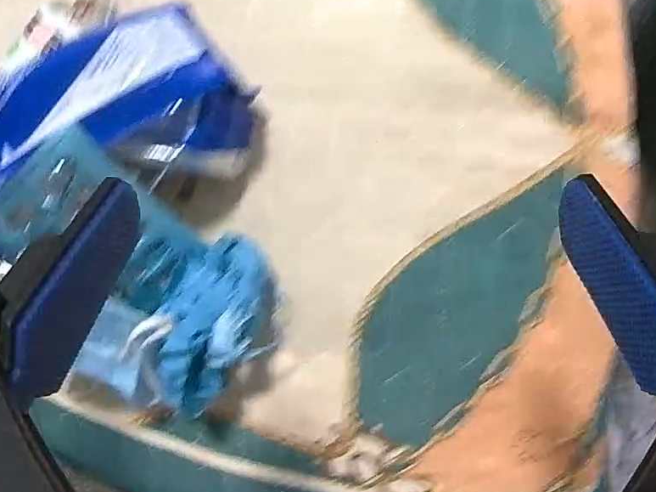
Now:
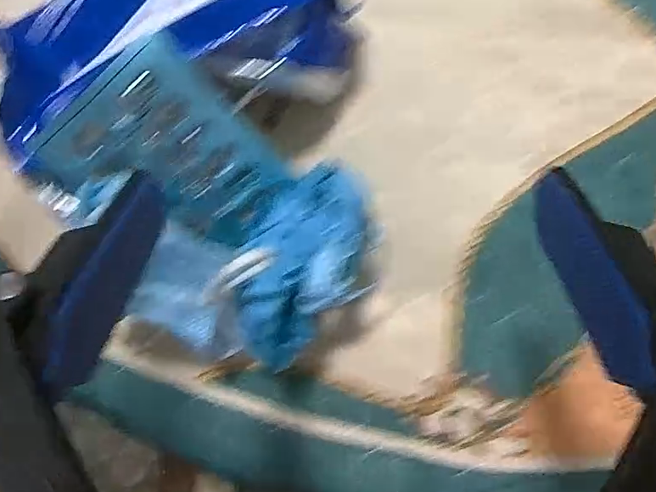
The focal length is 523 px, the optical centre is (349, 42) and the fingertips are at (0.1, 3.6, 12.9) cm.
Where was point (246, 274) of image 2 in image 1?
[160, 332]
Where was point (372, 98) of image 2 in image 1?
[273, 175]
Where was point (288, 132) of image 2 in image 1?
[200, 204]
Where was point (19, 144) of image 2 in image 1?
out of view
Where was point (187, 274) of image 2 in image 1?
[113, 332]
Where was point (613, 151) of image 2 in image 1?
[501, 220]
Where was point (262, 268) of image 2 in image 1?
[172, 329]
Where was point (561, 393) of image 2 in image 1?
[457, 439]
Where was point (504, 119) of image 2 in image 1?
[394, 192]
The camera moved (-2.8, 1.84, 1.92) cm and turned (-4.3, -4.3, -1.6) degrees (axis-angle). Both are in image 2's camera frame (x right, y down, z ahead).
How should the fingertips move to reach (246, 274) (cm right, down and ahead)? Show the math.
Same point in image 1: (160, 332)
Lens distortion: too large to triangulate
Depth by eye ≈ 16.5 cm
Right of the camera ≈ -3.5 cm
Down from the camera ≈ 8.0 cm
Offset = (right, down, depth) − fingertips = (-3.5, 8.0, 16.5) − (0.1, 3.6, 12.9) = (-3.6, 4.4, 3.6) cm
Would closing now pinch that exact spot? no
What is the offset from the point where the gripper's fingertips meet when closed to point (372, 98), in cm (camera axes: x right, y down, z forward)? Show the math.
Same point in image 1: (273, 175)
Lens distortion: small
With the camera's turn undone = (273, 175) rotated by (4.3, 4.3, 1.6) degrees = (311, 131)
Shift in x = 311 − 372 = -61 px
Pixels from centre = 311 − 349 = -38 px
Depth = (focal length × move right − pixels from centre × move ahead) ÷ shift = (523 × (-2.8) − (-38) × 1.92) ÷ (-61) = (-1464.4 − (-72.96)) ÷ (-61) = -1391.44 ÷ (-61) = 22.8 cm
Right of the camera = (x − centre x) × depth ÷ focal length = (372 − 349) × 22.8 ÷ 523 = 1.0 cm
Down from the camera = (y − centre y) × depth ÷ focal length = (98 − 42) × 22.8 ÷ 523 = 2.4 cm
Offset = (right, down, depth) − fingertips = (1.0, 2.4, 22.8) − (0.1, 3.6, 12.9) = (0.9, -1.2, 9.9) cm
Would closing now pinch that exact spot? no
